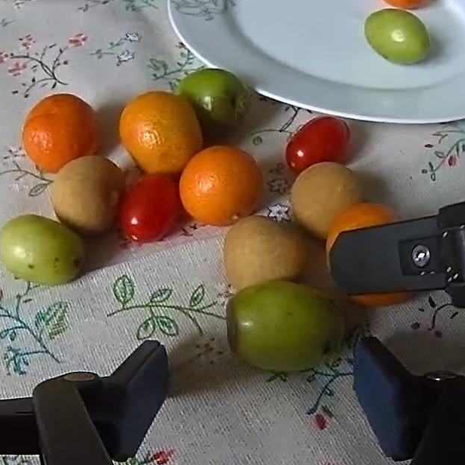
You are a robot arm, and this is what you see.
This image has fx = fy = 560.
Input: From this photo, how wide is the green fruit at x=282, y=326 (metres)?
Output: Probably around 0.035 metres.
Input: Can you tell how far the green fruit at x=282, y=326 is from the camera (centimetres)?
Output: Estimated at 15.5 centimetres.
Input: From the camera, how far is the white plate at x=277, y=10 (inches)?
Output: Roughly 11.9 inches.
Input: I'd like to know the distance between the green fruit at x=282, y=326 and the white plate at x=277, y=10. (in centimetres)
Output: Straight line: 20.9 centimetres.
